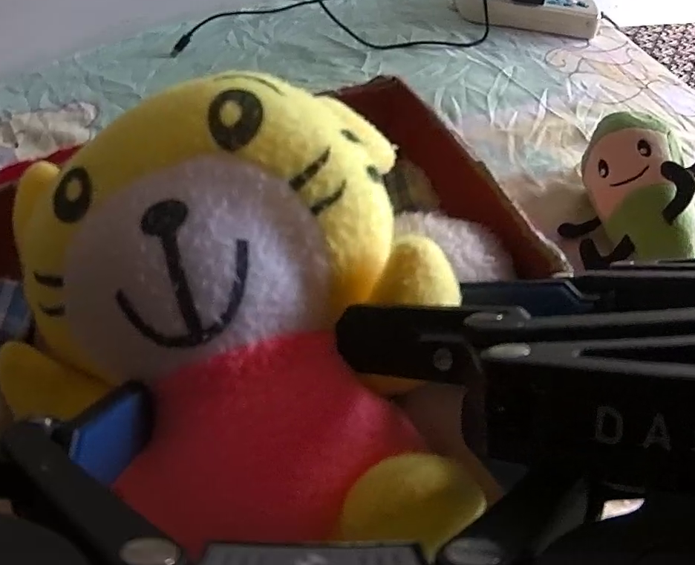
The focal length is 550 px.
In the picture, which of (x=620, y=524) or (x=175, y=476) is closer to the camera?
(x=620, y=524)

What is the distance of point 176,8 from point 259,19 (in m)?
0.09

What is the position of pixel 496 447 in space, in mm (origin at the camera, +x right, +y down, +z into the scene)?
(25, 28, 88)

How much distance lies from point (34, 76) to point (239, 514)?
53.3 cm

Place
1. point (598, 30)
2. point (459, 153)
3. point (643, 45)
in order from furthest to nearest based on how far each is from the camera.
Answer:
point (643, 45)
point (598, 30)
point (459, 153)

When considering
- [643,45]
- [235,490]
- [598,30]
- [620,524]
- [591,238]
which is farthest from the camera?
[643,45]

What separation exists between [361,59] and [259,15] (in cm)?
14.4

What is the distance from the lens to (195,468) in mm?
125

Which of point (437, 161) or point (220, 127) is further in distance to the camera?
point (437, 161)

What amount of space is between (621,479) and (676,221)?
0.28m

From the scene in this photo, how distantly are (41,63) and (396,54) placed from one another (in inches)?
14.82

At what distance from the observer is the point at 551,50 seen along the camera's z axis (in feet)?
1.71

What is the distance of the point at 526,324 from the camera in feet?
0.33

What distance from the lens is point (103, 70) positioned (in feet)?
1.56

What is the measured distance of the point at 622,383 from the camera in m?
0.07

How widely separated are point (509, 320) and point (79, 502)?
8.4 centimetres

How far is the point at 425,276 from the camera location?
0.14m

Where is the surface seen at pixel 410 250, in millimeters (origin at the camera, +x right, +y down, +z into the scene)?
(16, -8, 142)

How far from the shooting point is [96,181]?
5.32 inches

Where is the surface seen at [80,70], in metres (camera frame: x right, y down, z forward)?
(-0.266, -0.211, 0.478)

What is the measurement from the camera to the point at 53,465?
0.251 feet

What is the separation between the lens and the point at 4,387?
5.34 inches

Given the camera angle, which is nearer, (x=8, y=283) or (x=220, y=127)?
(x=220, y=127)
